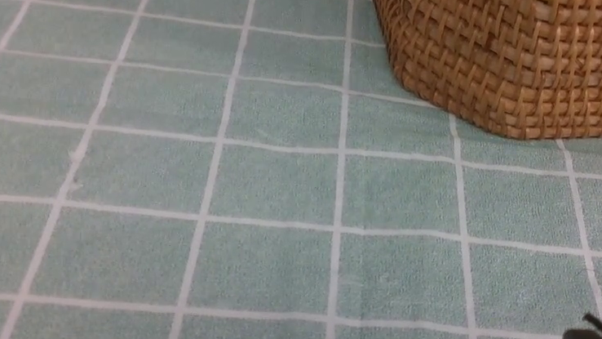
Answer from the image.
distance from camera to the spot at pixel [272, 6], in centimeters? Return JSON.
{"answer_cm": 37}

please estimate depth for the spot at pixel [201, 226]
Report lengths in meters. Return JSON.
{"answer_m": 0.26}

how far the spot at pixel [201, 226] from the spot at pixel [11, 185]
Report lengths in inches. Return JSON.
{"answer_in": 3}

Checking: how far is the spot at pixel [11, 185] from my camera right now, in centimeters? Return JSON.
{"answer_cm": 27}

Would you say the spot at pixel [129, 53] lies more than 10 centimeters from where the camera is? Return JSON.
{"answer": true}

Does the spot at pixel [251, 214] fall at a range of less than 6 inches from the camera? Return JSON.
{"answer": false}

